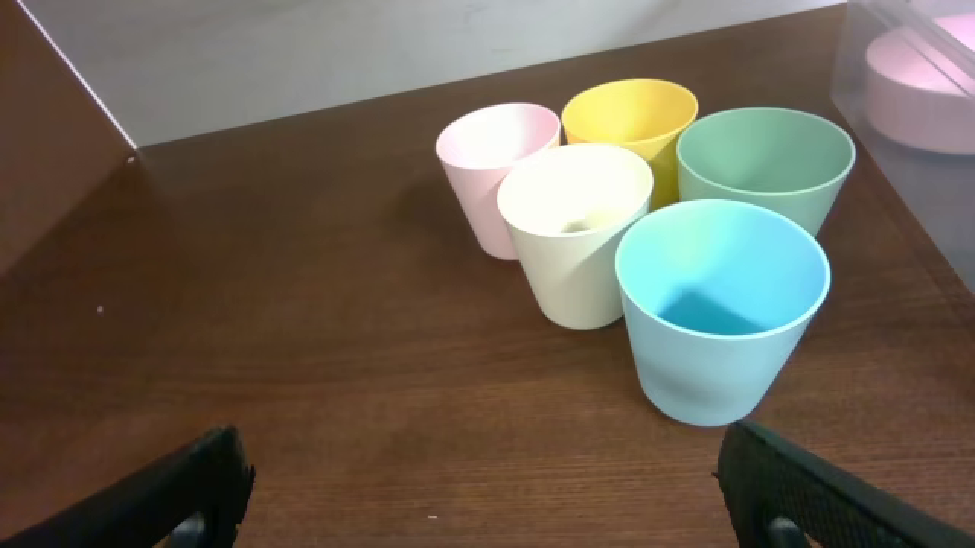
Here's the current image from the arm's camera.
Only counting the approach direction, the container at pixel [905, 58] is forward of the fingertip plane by 247 millimeters.
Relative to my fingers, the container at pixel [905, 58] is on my right.
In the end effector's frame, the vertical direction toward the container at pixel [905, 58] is up.
